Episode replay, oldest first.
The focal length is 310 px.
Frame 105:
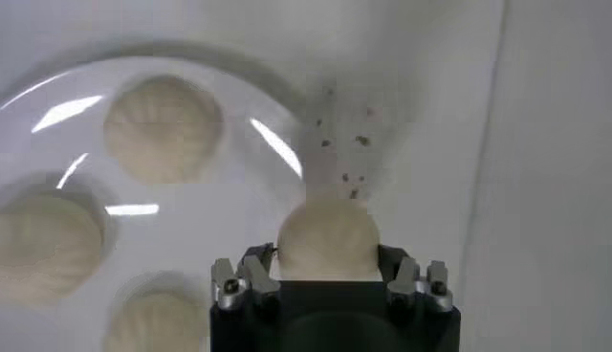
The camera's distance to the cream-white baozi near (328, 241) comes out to 21.3cm.
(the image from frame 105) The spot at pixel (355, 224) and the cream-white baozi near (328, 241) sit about 2.5cm from each other.
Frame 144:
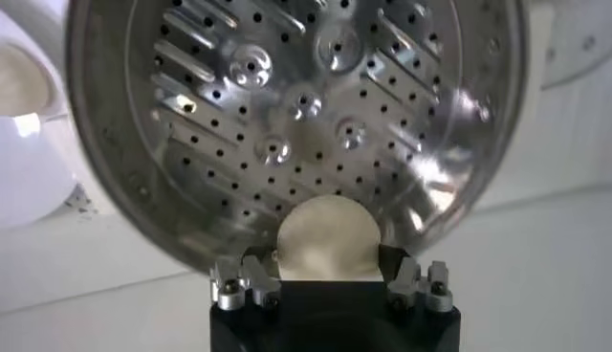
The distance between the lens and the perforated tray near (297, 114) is 26.2cm.
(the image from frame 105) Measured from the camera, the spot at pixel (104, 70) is 26.4cm away.
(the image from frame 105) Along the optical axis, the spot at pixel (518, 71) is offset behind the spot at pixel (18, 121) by 6.8cm.
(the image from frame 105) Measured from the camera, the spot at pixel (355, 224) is 22.4cm away.
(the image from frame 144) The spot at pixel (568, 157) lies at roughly 49.4cm from the camera.
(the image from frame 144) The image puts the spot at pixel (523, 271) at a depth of 43.5cm.
